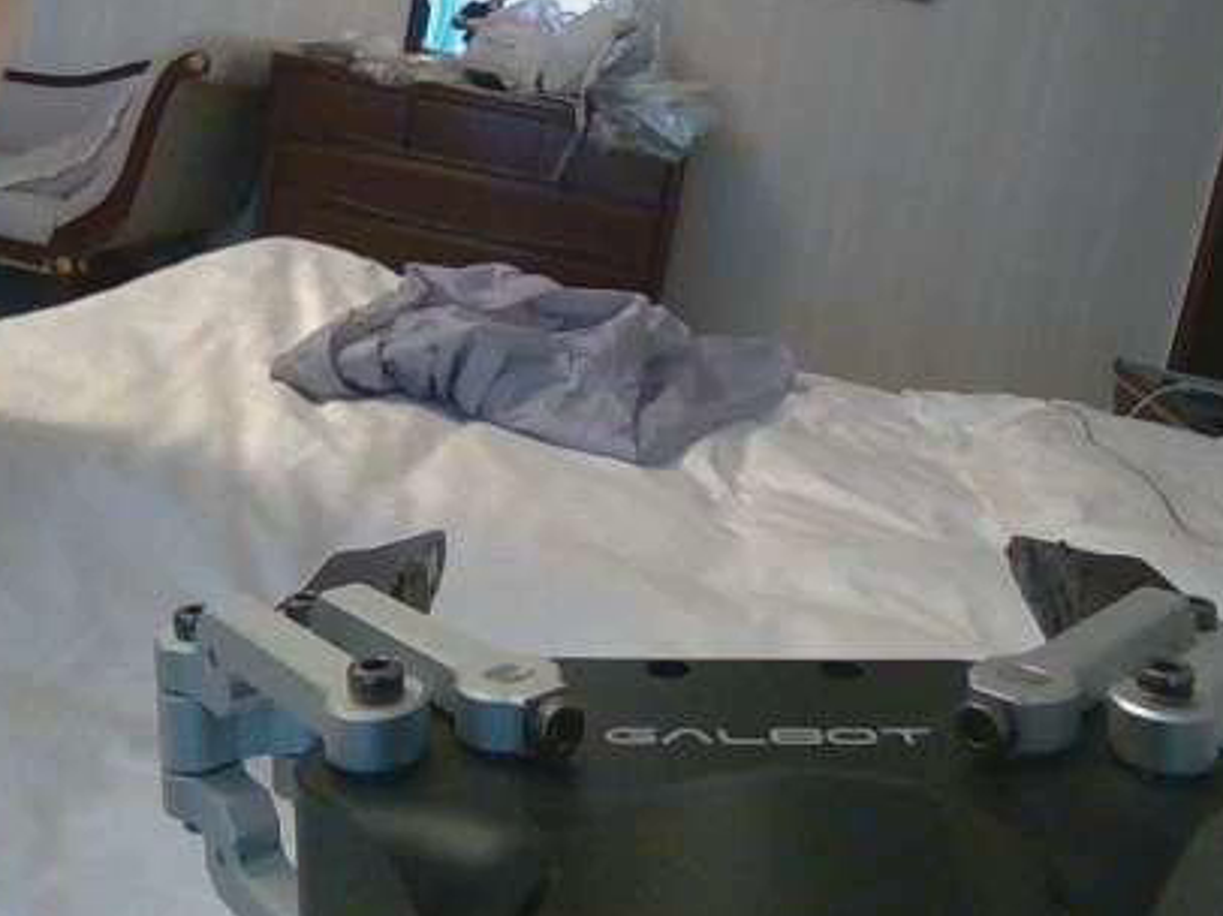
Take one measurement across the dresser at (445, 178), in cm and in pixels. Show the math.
True span ≈ 112.8 cm
Edge pixels: (269, 147), (672, 219)
Span in the image = √((672 - 269)² + (219 - 147)²) = 409 px
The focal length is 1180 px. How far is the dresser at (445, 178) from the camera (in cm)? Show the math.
Depth = focal length × true span / span in the image = 1180 × 112.8 / 409 = 325.4 cm
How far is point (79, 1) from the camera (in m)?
3.731
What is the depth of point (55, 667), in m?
0.619
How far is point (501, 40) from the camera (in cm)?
337.7
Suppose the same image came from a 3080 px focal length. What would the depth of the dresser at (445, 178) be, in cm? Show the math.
Depth = focal length × true span / span in the image = 3080 × 112.8 / 409 = 849.4 cm
